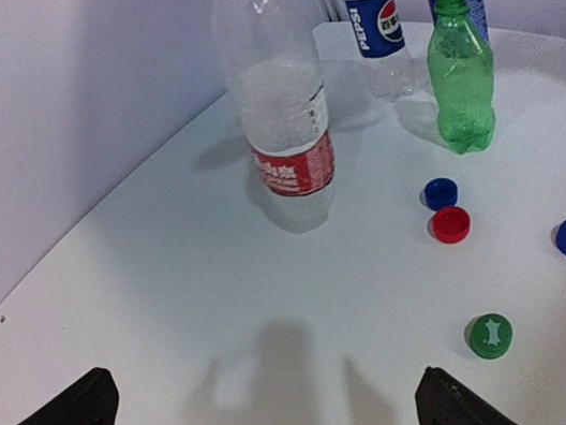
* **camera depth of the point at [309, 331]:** 10.8 in
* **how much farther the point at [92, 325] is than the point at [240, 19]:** 7.9 in
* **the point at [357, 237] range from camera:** 12.5 in
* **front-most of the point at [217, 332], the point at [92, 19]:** the point at [217, 332]
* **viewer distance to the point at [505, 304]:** 8.8 in
